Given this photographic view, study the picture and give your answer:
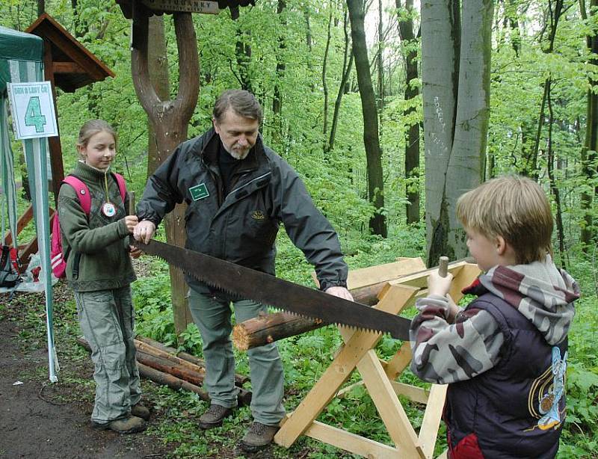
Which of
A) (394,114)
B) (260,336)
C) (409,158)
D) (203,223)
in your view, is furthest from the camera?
(394,114)

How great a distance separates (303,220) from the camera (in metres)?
3.52

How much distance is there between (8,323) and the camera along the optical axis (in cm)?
718

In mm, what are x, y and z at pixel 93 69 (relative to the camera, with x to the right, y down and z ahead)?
(-3157, -2447, 7992)

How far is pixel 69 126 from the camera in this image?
48.8 ft

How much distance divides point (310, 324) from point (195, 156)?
1.50 meters

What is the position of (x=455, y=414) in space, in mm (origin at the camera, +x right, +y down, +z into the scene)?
(655, 774, 2182)

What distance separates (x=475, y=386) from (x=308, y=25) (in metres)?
15.9

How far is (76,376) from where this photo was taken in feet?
17.8

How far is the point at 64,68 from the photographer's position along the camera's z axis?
25.8 ft

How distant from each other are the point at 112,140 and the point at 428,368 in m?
3.12

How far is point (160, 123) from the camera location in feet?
16.3

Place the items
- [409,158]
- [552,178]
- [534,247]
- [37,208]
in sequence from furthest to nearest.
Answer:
[409,158] > [552,178] > [37,208] > [534,247]

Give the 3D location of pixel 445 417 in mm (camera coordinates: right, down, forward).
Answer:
(644, 824, 2285)

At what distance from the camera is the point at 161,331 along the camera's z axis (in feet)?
19.9

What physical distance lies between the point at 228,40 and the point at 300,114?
4.70 m

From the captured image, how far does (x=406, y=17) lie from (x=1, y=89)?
11239 mm

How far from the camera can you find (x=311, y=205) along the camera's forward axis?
3.57 m

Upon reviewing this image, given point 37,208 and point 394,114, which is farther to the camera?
point 394,114

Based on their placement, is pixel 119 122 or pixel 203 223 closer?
pixel 203 223

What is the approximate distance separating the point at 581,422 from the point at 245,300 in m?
2.71

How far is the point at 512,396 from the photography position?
2.01 metres

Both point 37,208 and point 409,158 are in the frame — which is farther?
point 409,158
